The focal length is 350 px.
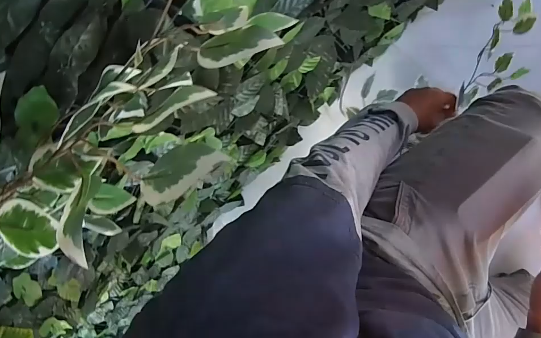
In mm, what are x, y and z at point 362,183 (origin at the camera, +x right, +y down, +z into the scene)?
(102, 15, 379)

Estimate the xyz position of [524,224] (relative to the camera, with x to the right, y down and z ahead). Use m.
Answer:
(0.540, 0.117, 0.596)

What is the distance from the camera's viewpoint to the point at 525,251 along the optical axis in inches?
22.91

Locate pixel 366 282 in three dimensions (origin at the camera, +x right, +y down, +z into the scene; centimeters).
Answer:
(9.3, 11.3, 32.4)

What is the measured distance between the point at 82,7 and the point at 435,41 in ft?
2.442

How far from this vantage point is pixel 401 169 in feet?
1.357

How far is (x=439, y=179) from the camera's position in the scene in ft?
1.243

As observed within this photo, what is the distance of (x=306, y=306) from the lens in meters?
0.142

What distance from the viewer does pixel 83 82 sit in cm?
27.1

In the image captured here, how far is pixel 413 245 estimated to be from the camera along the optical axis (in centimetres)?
36.8

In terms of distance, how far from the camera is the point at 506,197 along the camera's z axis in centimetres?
34.8

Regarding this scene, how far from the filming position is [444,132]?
0.400 meters

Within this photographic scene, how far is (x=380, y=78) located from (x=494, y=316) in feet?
1.791

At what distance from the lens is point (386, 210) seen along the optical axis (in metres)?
0.402

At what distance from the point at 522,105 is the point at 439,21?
0.432 meters
